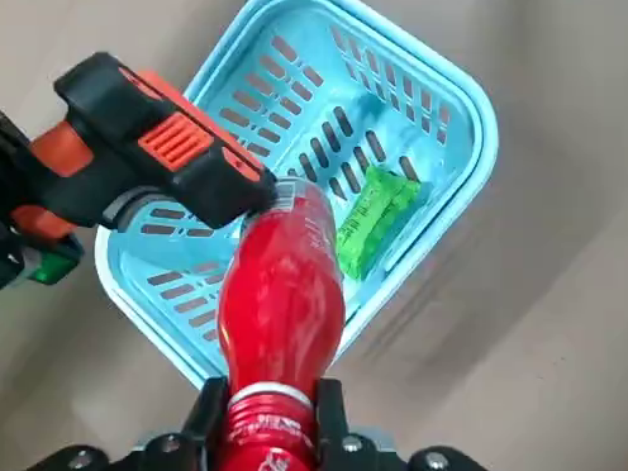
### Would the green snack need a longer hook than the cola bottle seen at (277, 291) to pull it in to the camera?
yes

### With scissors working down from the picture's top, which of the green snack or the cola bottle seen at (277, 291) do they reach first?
the green snack

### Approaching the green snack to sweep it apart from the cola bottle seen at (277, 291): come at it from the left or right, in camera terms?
left

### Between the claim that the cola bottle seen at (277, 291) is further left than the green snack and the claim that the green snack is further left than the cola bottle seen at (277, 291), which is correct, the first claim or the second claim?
the first claim

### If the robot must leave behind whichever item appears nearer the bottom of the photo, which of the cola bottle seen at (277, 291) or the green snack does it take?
the green snack

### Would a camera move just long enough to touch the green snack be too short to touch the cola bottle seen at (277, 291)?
no

